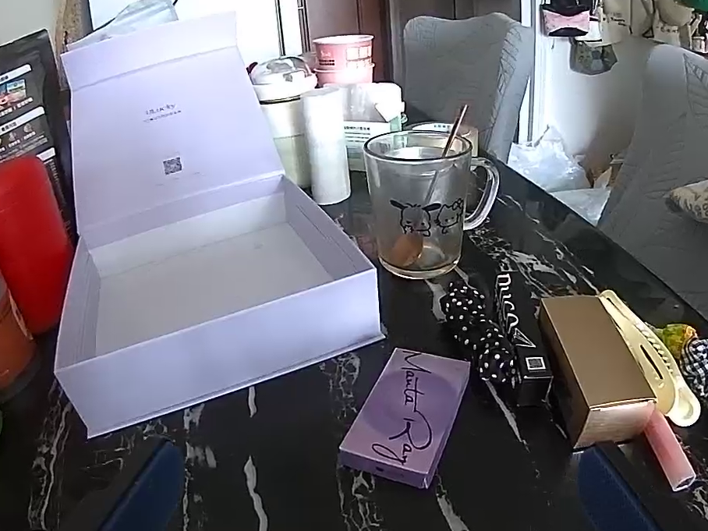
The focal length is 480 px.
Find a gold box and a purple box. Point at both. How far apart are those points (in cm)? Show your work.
Gold box: pixel (601, 391), depth ≈ 23.7 cm
Purple box: pixel (398, 437), depth ≈ 25.2 cm
Difference across the image ≈ 11.3 cm
Depth difference = 25.2 − 23.7 = 1.5 cm
Straight-line distance = √(difference across the image² + depth difference²) = √(11.3² + 1.5²) = 11.4 cm
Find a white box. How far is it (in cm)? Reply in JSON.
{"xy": [211, 282], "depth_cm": 41.6}
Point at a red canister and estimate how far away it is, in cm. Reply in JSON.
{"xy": [12, 204], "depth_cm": 31.0}
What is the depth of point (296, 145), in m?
0.54
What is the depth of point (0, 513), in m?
0.22
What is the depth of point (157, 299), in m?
0.40
